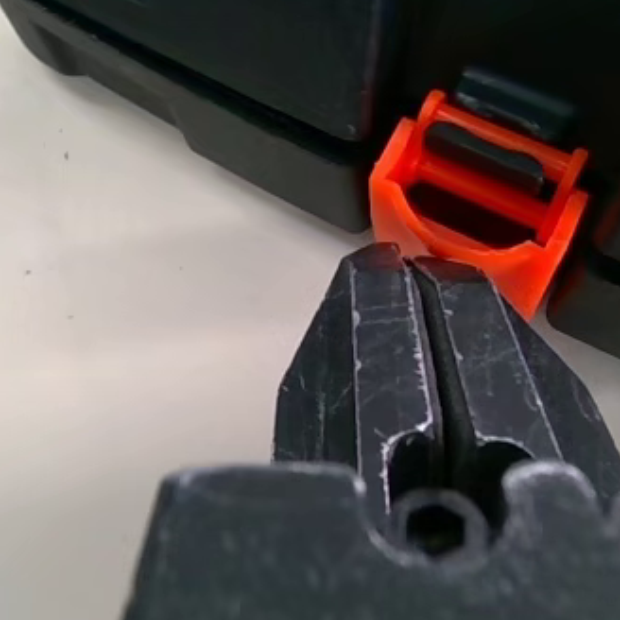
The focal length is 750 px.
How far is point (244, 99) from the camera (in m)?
0.12
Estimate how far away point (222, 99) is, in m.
0.12
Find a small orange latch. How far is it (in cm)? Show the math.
Location: (522, 269)
Edge pixels: (384, 151), (572, 241)
Size in pixels = √((572 - 384)² + (241 - 151)²) = 208 px
Physical size ≈ 2.8 cm
Distance = focal length · physical size / size in pixels = 750 · 2.8 / 208 = 10.1 cm
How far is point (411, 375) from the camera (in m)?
0.07
